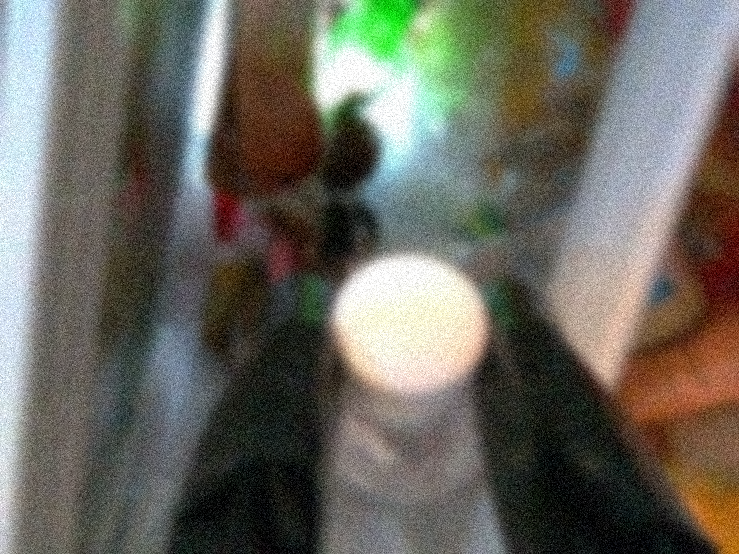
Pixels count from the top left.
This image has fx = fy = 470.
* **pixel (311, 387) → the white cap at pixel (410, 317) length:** 0.026 m
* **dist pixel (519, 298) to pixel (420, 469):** 0.049 m
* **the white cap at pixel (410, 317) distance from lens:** 0.084 m
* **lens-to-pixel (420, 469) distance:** 0.109 m
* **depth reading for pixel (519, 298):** 0.086 m
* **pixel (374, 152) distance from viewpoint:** 0.400 m
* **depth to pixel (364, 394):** 0.083 m
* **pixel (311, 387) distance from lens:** 0.064 m
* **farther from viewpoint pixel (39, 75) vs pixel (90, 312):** pixel (90, 312)
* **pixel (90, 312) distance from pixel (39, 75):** 0.056 m
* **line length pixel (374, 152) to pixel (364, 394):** 0.341 m
